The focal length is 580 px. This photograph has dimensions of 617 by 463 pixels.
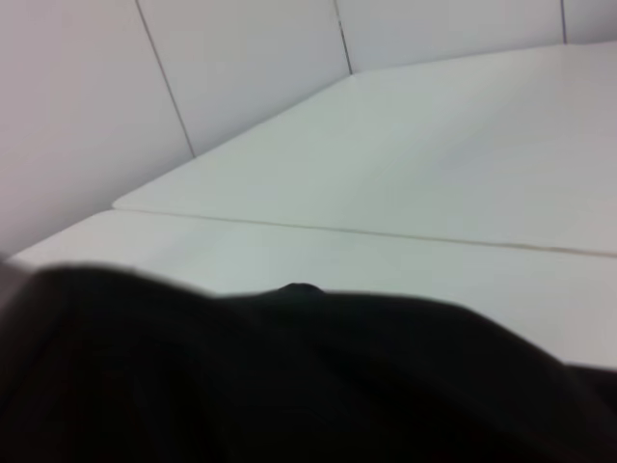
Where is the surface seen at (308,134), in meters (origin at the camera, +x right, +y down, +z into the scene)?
(-0.008, -0.143, 0.848)

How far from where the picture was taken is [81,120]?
801 millimetres

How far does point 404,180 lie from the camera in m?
0.574

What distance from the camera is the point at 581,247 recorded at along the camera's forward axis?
38.0 centimetres

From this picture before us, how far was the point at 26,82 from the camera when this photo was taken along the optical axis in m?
0.746

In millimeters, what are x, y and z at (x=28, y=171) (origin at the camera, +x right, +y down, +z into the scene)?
(-370, -80, 762)

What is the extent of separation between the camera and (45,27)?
0.753m

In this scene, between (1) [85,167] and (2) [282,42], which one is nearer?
(1) [85,167]

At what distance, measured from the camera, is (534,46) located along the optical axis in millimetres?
915

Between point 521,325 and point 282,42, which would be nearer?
point 521,325

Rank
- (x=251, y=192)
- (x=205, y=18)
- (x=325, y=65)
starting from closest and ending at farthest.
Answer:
1. (x=251, y=192)
2. (x=205, y=18)
3. (x=325, y=65)

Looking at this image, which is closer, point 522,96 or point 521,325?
point 521,325

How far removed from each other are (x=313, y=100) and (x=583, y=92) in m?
0.492

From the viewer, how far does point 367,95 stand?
0.967 metres

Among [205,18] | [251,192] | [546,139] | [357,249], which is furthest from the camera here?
[205,18]

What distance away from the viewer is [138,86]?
33.47 inches

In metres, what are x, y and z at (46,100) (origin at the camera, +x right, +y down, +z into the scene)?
(-0.348, -0.171, 0.766)

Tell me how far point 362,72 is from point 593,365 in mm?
931

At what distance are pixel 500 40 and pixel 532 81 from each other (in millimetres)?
211

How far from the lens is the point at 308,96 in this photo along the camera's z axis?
1.082 m

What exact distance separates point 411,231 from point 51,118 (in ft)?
1.777

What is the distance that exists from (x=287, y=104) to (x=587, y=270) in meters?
0.769

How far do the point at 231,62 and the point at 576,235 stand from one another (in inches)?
27.49
